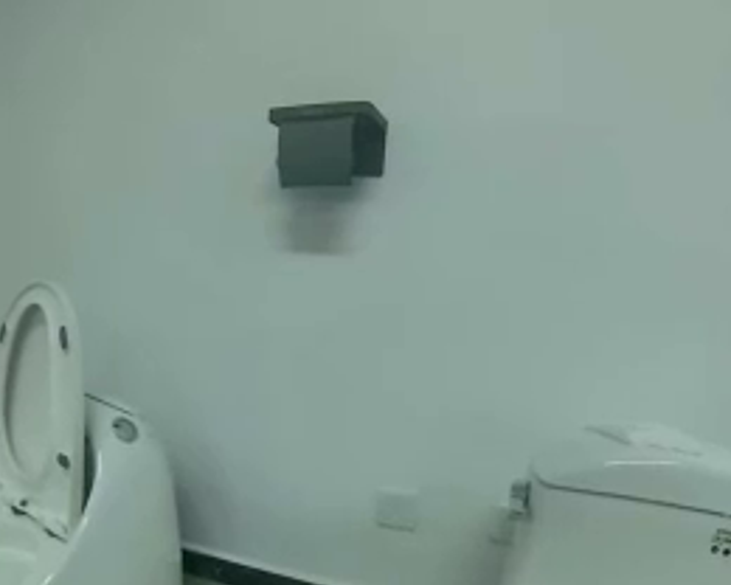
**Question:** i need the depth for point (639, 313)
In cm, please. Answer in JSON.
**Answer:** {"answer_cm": 67.1}

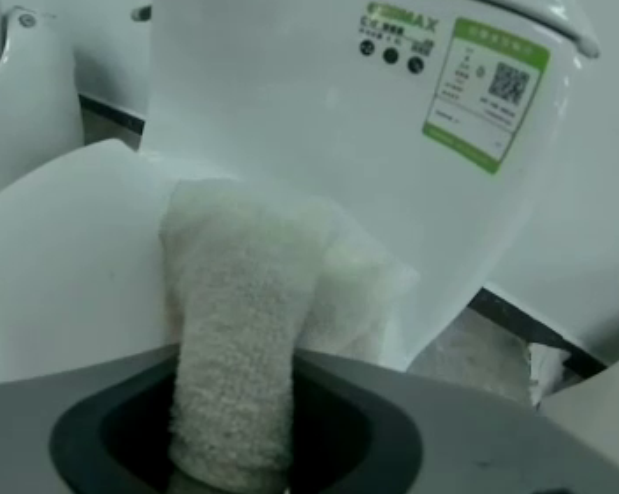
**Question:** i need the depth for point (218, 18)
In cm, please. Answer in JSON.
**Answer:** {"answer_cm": 16.3}

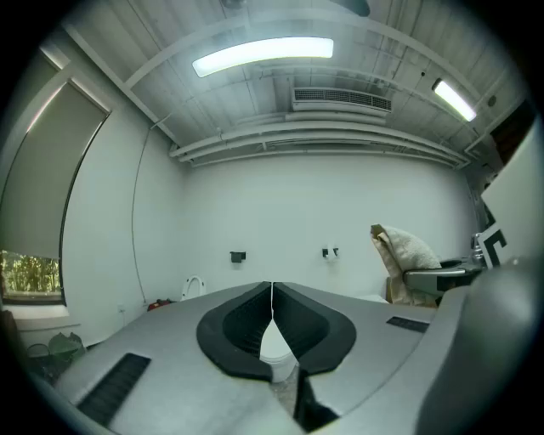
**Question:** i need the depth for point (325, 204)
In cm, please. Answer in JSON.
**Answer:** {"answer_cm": 168.7}

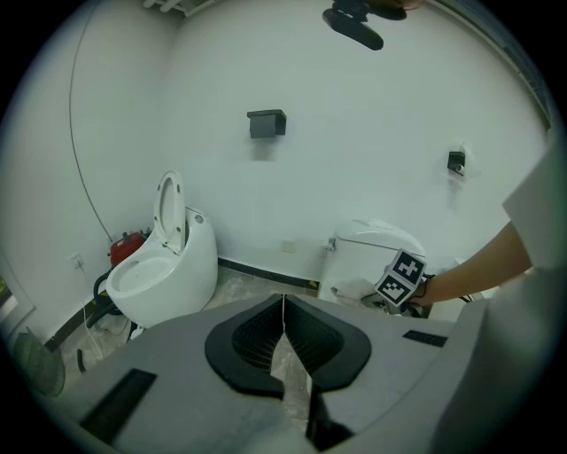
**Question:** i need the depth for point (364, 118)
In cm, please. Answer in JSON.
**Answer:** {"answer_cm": 49.9}

